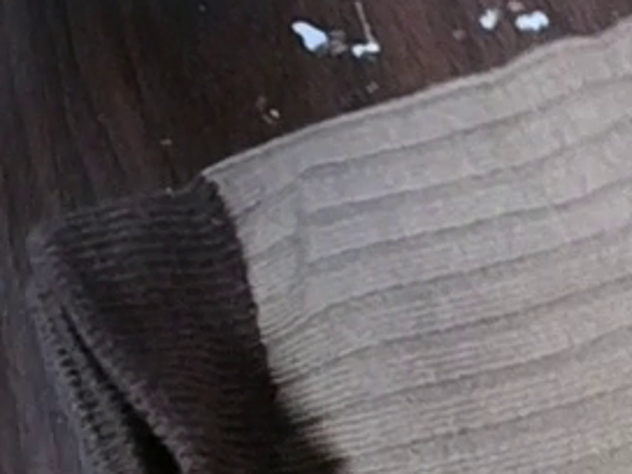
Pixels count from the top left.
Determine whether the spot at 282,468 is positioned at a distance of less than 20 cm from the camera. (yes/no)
yes
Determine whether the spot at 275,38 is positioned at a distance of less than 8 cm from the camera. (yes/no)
no
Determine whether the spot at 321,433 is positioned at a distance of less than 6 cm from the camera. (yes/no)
no
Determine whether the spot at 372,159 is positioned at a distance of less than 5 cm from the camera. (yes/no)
no
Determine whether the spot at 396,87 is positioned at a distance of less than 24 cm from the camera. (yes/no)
yes
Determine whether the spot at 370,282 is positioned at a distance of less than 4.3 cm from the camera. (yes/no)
no
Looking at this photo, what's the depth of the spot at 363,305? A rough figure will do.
approximately 11 cm
